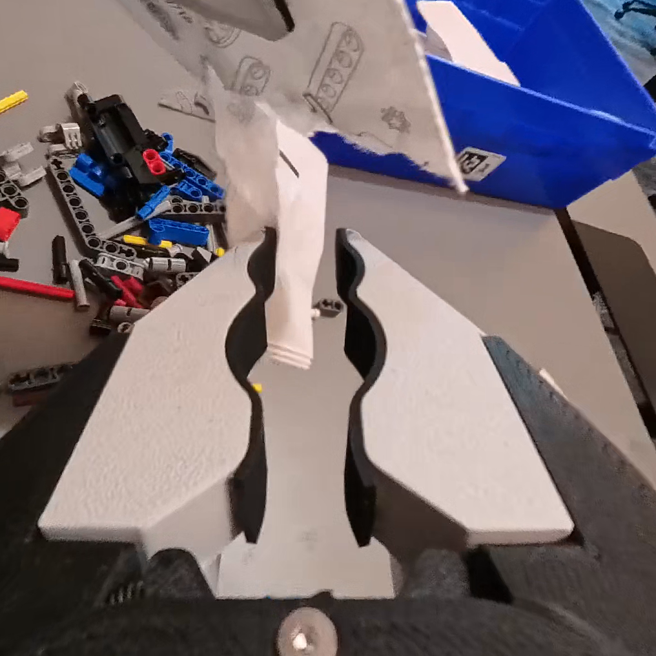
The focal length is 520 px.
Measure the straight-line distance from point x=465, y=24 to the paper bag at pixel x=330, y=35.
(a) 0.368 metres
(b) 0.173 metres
a

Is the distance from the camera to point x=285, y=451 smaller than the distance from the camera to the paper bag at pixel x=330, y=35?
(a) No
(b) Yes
a

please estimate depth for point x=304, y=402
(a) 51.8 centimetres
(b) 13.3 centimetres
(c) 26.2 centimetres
c

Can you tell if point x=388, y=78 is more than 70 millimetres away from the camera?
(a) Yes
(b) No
a

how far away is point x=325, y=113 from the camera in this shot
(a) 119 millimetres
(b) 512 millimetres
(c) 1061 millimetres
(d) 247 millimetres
a

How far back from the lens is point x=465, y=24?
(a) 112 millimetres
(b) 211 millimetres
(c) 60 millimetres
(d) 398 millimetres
d

